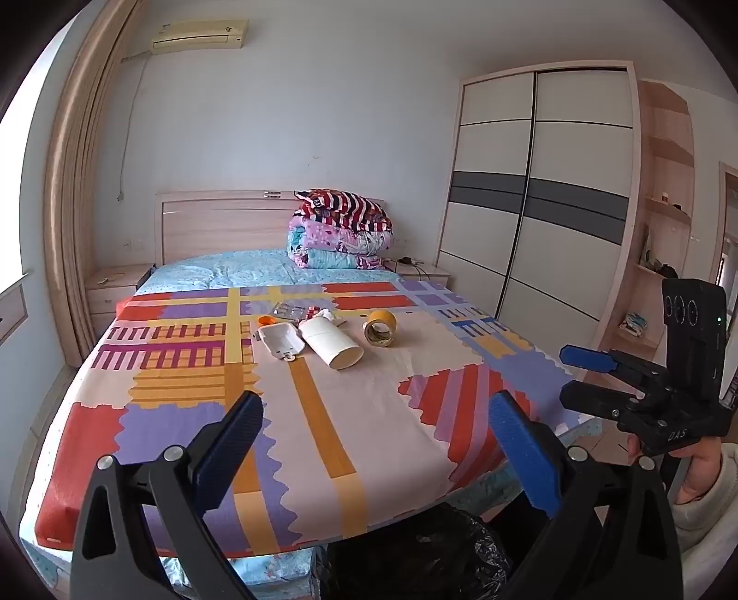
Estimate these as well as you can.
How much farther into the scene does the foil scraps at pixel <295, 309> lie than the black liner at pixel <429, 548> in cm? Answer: 19.7 centimeters
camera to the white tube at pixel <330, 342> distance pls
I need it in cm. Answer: 38.5 centimeters
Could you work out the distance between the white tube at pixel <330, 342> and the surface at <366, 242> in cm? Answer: 154.5 centimeters
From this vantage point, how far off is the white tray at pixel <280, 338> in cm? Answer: 41.8 centimeters
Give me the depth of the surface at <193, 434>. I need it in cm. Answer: 22.8 centimeters
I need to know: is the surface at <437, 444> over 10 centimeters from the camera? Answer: yes
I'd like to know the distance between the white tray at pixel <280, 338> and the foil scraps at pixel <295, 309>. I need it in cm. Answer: 10.9 centimeters
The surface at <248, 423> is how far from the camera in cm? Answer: 9.9 centimeters
